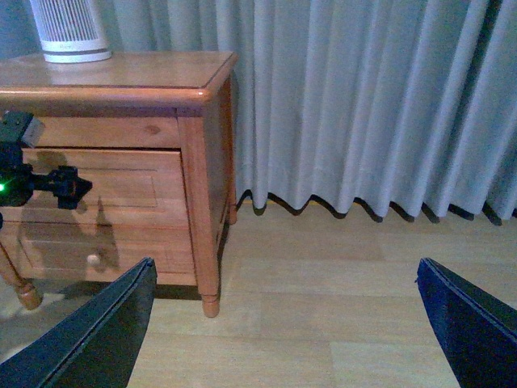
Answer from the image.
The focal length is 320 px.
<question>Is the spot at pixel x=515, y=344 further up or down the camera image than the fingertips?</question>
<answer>In the camera image, the spot at pixel x=515, y=344 appears further down.</answer>
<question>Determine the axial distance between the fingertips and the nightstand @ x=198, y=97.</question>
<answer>I'd say 0.378m.</answer>
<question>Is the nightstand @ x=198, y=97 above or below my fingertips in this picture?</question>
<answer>In the picture, the nightstand @ x=198, y=97 is above the fingertips.</answer>
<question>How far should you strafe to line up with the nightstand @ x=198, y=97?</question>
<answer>Close to 0.093m to the left.</answer>
